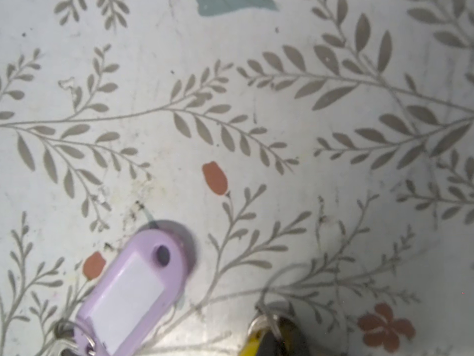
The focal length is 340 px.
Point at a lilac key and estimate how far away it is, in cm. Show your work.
Location: (136, 292)
Opposite edges: (101, 278), (158, 321)
Apparent span = √((158 - 101)² + (321 - 278)²) = 71 px
Actual span ≈ 2.3 cm
Distance from the camera = focal length · actual span / apparent span = 340 · 2.3 / 71 = 11.0 cm
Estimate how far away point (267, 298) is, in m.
0.101
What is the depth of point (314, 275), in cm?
9.8
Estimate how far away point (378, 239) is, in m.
0.094
